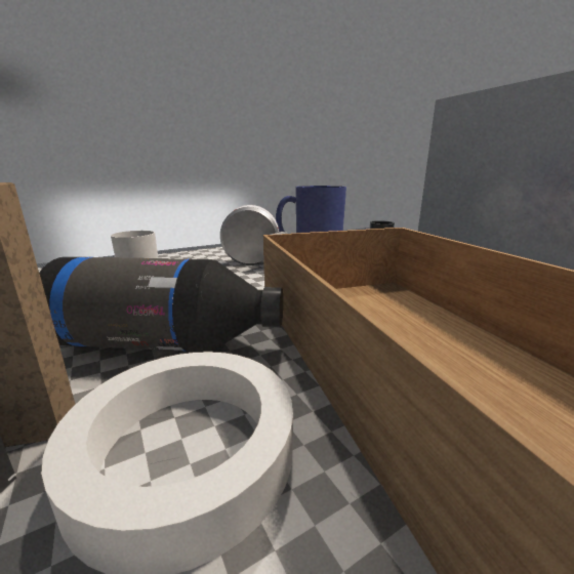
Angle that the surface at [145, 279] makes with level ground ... 38°
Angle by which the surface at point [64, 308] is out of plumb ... 15°
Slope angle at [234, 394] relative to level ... 90°
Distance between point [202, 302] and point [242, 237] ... 25.9 cm
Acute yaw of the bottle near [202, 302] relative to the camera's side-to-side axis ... 5°
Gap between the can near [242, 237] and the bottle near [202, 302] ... 19.0 cm
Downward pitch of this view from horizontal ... 20°
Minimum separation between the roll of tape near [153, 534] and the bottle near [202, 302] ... 1.7 cm
